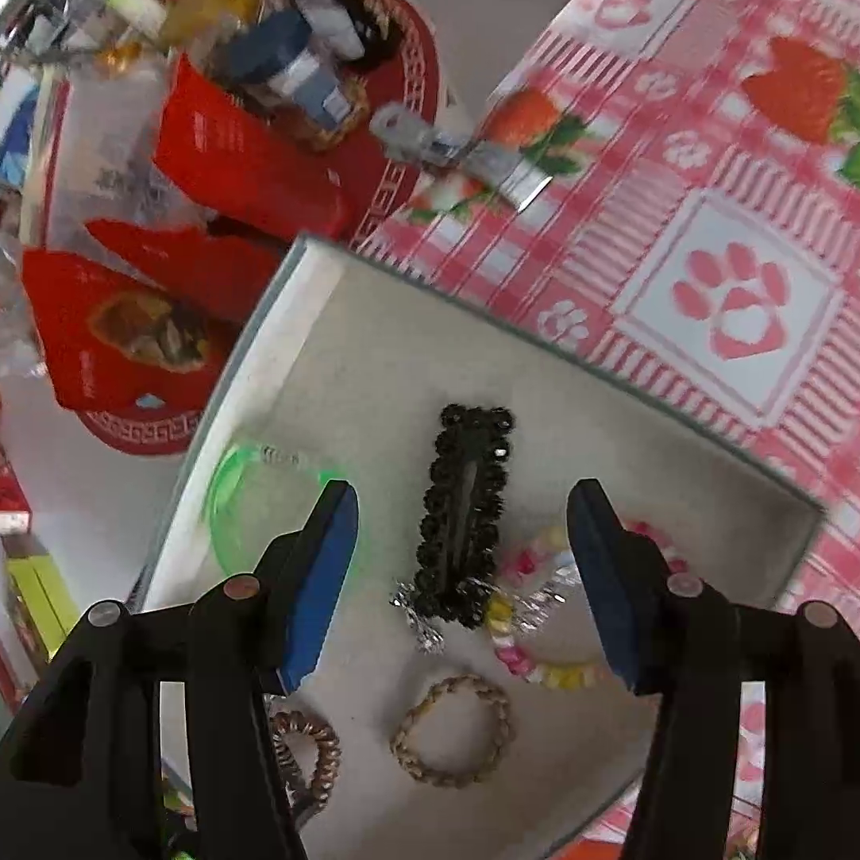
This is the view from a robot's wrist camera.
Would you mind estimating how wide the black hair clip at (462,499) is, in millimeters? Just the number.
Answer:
27
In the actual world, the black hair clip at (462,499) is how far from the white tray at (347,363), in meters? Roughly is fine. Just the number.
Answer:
0.07
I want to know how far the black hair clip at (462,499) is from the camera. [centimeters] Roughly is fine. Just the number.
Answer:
17
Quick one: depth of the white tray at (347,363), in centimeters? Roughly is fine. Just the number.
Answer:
20
